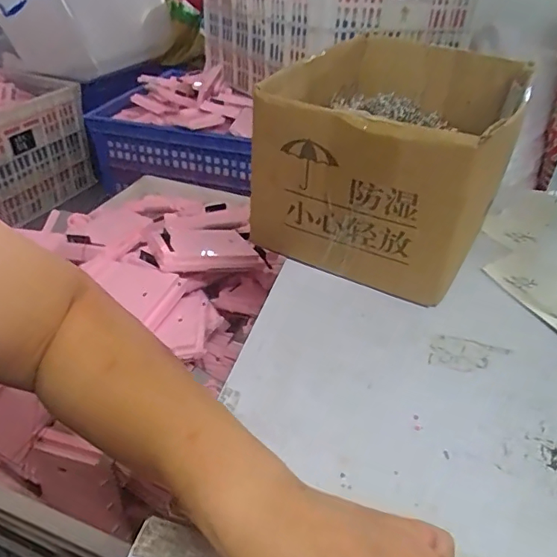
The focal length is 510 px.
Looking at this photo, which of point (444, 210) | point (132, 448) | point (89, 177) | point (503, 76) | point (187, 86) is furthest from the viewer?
point (89, 177)

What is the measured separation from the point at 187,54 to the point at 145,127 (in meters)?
0.711

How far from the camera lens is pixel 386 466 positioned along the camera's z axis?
14.50 inches

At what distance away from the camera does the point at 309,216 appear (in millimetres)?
526

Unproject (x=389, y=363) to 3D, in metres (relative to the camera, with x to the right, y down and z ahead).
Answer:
(0.099, 0.076, 0.452)

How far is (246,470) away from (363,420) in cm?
15.8

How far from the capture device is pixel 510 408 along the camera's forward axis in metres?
0.416

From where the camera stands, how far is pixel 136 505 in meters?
0.677

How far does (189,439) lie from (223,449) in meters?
0.020

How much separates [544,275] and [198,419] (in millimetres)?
446

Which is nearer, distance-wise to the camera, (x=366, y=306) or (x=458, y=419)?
(x=458, y=419)

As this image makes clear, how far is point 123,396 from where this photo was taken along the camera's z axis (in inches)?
11.77

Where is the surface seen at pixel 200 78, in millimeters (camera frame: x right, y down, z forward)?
(-318, -818, 2073)

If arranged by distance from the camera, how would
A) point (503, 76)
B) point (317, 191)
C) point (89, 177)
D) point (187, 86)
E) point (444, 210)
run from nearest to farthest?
point (444, 210), point (317, 191), point (503, 76), point (187, 86), point (89, 177)

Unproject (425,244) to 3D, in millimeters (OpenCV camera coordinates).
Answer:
(139, -32, 479)

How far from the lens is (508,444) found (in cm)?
38.6

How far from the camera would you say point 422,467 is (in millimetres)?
370

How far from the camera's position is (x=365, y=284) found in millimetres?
544

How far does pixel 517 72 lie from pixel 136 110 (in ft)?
4.572

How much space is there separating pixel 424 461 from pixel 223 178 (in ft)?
4.553

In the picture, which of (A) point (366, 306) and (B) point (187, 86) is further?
(B) point (187, 86)

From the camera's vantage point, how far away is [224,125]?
167.7 centimetres

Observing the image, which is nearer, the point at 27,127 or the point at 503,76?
the point at 503,76
